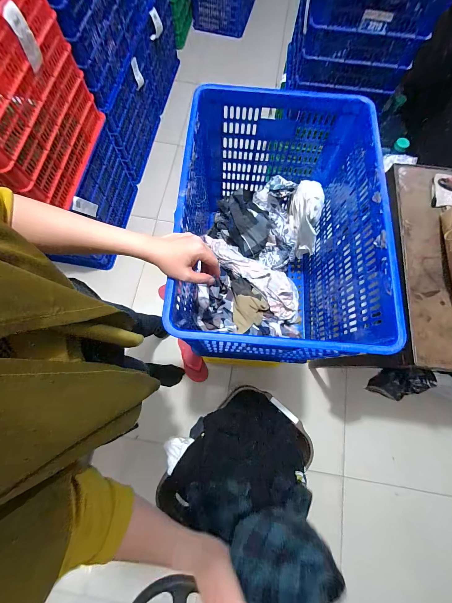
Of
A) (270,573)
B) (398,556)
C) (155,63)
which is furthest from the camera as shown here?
(155,63)

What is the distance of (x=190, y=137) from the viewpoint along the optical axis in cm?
53.5

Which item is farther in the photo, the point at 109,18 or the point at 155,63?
the point at 155,63

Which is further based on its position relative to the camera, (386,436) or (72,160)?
(386,436)

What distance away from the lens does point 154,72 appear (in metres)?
1.574

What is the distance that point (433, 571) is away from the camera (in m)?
1.222

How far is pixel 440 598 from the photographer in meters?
1.136

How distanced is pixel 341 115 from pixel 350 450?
144.0 centimetres

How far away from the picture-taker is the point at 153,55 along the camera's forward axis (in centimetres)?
154.0

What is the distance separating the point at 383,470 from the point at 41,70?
209.8 cm

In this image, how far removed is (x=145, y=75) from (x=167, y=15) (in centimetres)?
75.0

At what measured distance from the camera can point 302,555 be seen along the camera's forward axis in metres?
0.349

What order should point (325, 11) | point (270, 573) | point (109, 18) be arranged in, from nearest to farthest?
1. point (270, 573)
2. point (325, 11)
3. point (109, 18)

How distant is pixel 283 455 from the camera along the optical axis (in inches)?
32.03

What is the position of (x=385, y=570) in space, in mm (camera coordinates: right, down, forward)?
(835, 1410, 1283)

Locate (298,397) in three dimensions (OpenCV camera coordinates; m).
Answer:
(0.408, 0.541, 1.380)

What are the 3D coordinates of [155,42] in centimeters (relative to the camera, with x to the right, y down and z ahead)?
(-43.9, -160.5, 151.8)

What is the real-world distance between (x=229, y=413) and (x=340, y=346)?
2.095 feet

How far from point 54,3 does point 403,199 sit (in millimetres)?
1324

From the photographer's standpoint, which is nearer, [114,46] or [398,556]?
[114,46]

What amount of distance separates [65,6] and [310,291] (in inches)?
51.91

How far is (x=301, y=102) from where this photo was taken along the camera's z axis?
0.596 metres

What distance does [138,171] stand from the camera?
5.219 ft
